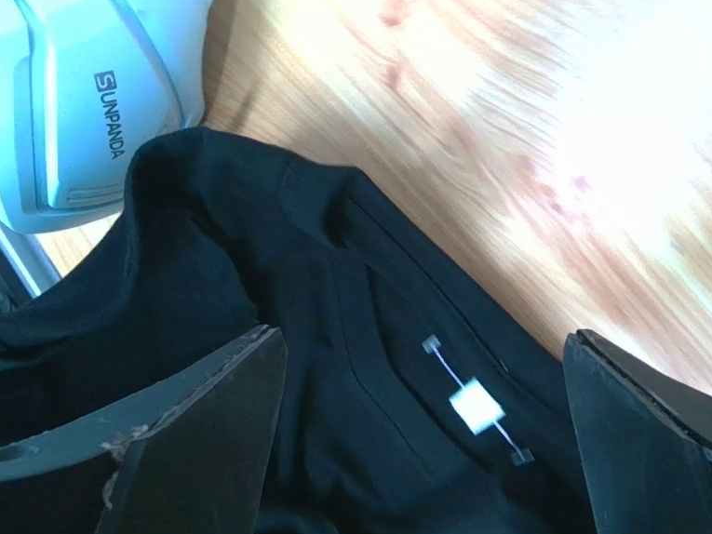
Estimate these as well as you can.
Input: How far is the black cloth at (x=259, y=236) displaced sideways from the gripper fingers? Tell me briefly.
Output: Close to 6.7 cm left.
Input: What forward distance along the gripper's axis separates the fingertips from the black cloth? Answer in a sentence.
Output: The black cloth is 8.6 cm ahead.
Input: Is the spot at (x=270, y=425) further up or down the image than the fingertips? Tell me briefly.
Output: In the image, the spot at (x=270, y=425) appears further down.
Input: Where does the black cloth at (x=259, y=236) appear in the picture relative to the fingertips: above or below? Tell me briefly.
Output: In the picture, the black cloth at (x=259, y=236) is above the fingertips.
